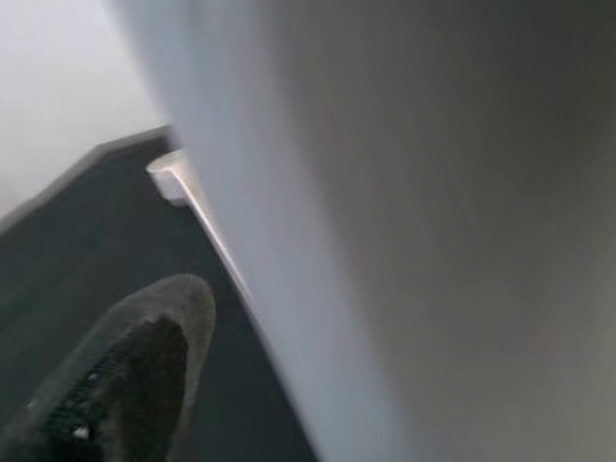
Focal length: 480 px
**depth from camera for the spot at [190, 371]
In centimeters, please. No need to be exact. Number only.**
8

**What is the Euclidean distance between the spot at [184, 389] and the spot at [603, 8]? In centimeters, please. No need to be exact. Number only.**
11

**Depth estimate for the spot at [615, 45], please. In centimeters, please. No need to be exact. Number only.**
11

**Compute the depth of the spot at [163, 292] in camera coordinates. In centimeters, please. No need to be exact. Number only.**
9

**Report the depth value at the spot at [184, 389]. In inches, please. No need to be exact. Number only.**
3

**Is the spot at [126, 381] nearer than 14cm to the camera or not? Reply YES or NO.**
YES.

